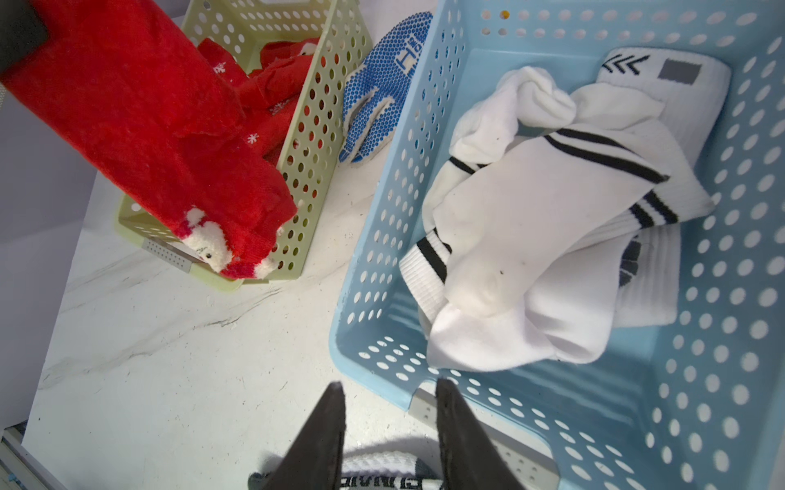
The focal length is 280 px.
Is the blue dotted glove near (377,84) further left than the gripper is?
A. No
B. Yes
B
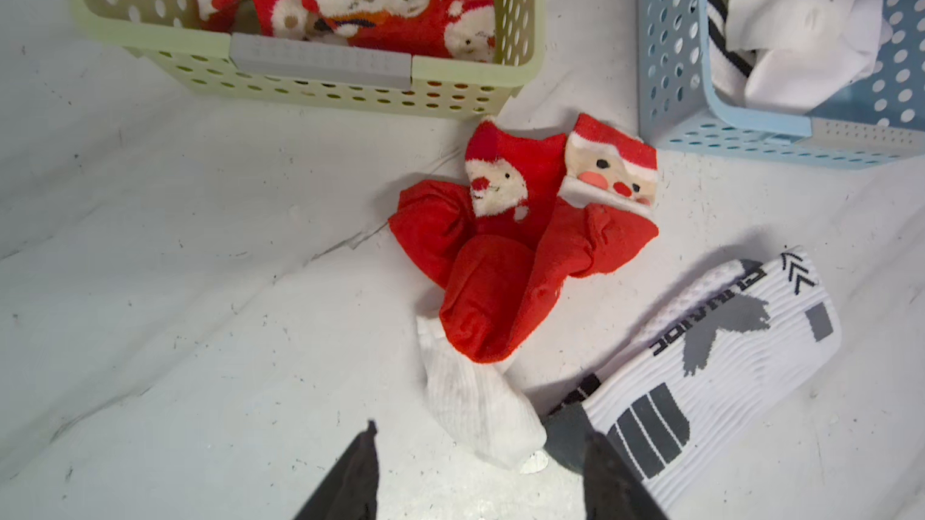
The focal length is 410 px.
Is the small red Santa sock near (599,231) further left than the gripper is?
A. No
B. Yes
A
